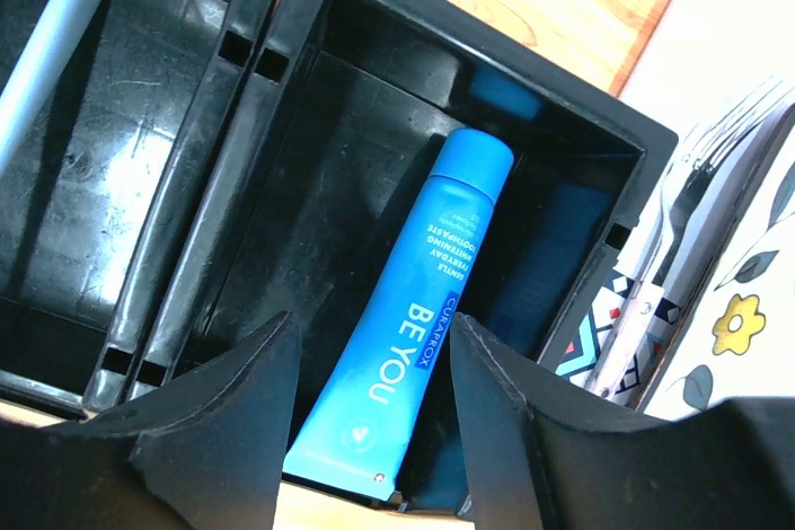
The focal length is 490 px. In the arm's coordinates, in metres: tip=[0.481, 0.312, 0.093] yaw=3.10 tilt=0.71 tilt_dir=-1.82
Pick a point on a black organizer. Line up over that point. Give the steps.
Black organizer: at (203, 197)
Where the gripper would land: (338, 280)
Offset right in the image ≈ -0.041 m
Offset up in the image ≈ 0.040 m
Image right, in the arm's axes = (cos(yaw), sin(yaw)) = (cos(3.10), sin(3.10)) = (-0.999, 0.042)
Image up, in the arm's axes = (-sin(yaw), cos(yaw)) = (-0.042, -0.999)
Move = offset right * image right + offset up * image up = -0.041 * (-0.999, 0.042) + 0.040 * (-0.042, -0.999) = (0.039, -0.042) m
New position = tip + move = (0.481, 0.312) + (0.039, -0.042) = (0.520, 0.270) m
Length of the move = sqrt(0.039^2 + (-0.042)^2) = 0.057 m
Lined up before moving (within 0.02 m)? 0.057 >= 0.02, so no
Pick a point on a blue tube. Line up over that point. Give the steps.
Blue tube: at (346, 453)
Where the gripper would land: (338, 280)
Offset right in the image ≈ -0.003 m
Offset up in the image ≈ -0.059 m
Image right, in the arm's axes = (cos(yaw), sin(yaw)) = (cos(3.10), sin(3.10)) = (-0.999, 0.042)
Image up, in the arm's axes = (-sin(yaw), cos(yaw)) = (-0.042, -0.999)
Move = offset right * image right + offset up * image up = -0.003 * (-0.999, 0.042) + (-0.059) * (-0.042, -0.999) = (0.005, 0.059) m
New position = tip + move = (0.481, 0.312) + (0.005, 0.059) = (0.486, 0.371) m
Length of the move = sqrt(0.005^2 + 0.059^2) = 0.059 m
Lined up before moving (within 0.02 m)? 0.059 >= 0.02, so no
